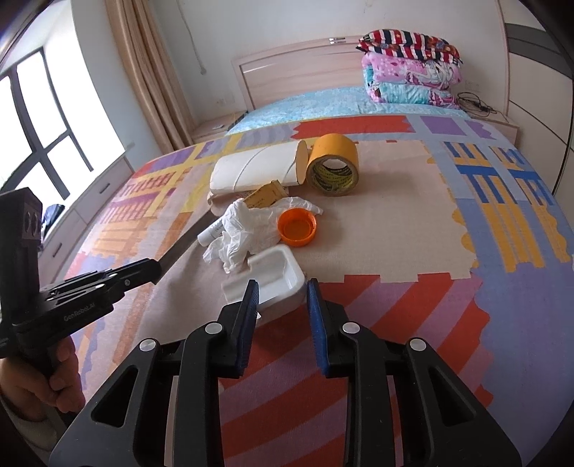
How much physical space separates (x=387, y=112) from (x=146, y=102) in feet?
5.522

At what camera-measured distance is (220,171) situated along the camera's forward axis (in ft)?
0.722

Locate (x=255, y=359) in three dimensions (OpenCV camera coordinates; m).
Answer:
(-0.020, 0.080, 0.126)

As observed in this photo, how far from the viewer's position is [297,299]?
12.6cm

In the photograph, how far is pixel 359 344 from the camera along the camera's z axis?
2.67 inches

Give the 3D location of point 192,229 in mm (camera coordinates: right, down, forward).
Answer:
(-97, -6, 213)

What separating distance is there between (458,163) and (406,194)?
3.84 inches

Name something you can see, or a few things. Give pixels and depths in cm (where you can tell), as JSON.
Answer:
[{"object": "white plastic tray", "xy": [276, 275], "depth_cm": 14.7}, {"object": "window", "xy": [36, 119]}, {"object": "orange cap", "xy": [297, 227], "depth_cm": 17.7}, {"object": "yellow tape roll", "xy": [334, 165], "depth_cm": 23.2}]

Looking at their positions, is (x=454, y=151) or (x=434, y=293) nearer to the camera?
(x=434, y=293)

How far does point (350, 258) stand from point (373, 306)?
0.041 m

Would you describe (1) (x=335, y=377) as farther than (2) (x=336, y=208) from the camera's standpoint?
No

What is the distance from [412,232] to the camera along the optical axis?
154mm

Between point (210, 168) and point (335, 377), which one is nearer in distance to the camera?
point (335, 377)

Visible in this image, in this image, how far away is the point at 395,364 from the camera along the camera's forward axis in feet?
0.201

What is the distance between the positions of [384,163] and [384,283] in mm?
143

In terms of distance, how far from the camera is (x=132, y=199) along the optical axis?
348 mm

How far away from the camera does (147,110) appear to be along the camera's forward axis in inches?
50.15

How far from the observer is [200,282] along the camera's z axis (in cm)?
17.8
